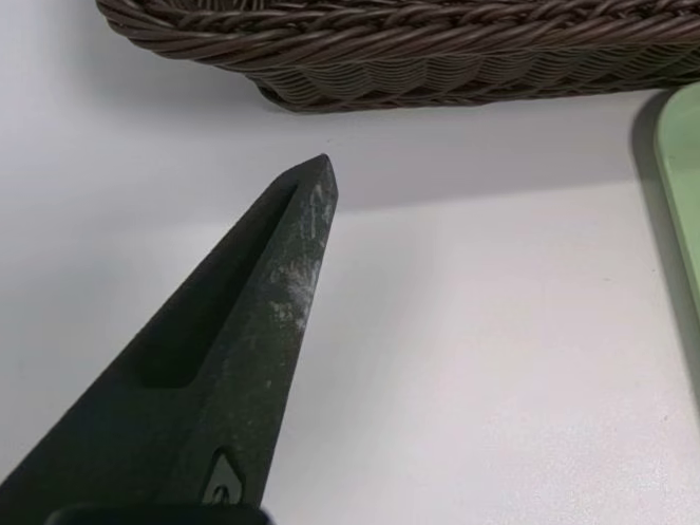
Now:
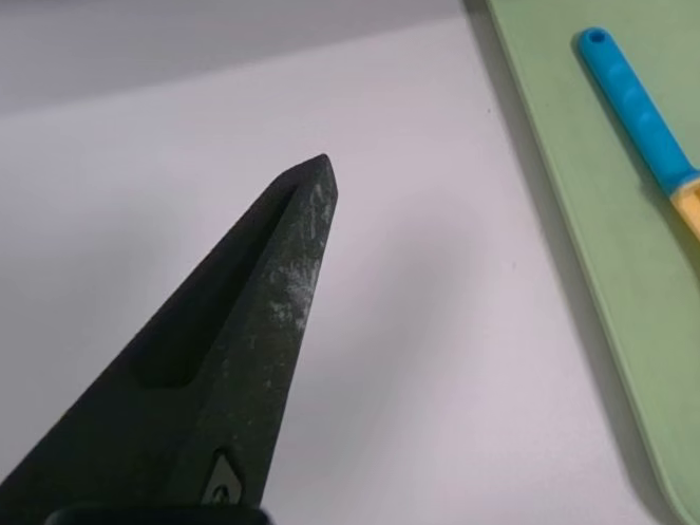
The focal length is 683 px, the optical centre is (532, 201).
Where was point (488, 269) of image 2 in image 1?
[643, 419]
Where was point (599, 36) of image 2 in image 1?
out of view
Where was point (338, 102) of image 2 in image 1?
[524, 246]
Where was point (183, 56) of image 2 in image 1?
[398, 187]
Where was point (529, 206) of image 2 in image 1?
[683, 364]
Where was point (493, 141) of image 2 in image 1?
[655, 299]
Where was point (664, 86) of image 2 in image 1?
out of view
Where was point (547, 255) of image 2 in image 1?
[696, 412]
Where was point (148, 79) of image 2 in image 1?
[367, 203]
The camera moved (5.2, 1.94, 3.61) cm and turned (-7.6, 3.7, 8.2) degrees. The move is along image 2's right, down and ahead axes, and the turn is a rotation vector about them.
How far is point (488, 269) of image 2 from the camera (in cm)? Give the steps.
Same point in image 1: (643, 419)
Lens distortion: small
Without the rotation = (643, 419) rotated by (7.6, -3.7, -8.2) degrees = (618, 307)
Parallax in x = 618 - 488 = 130 px
Pixels from centre = 618 - 532 = 86 px
Depth = (focal length × move right - pixels from centre × move ahead) / parallax = (683 × 5.2 - 86 × 3.61) / 130 = (3551.6 - 310.46) / 130 = 3241.14 / 130 = 24.9 cm
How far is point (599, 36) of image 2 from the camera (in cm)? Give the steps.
Same point in image 1: out of view, so can't triangulate
Estimated depth ≈ 27.7 cm
